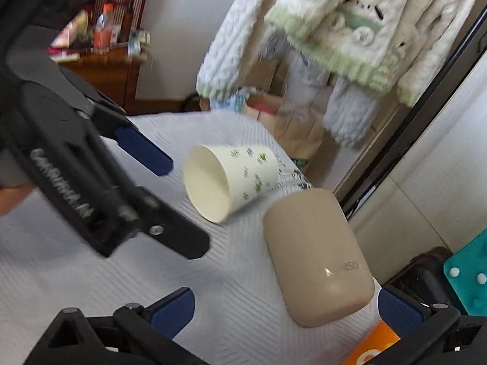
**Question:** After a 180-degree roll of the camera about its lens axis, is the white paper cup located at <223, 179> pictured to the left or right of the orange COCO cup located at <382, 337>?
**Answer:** Right.

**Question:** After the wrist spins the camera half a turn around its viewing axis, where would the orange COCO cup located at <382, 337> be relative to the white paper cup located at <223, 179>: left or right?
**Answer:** Left.

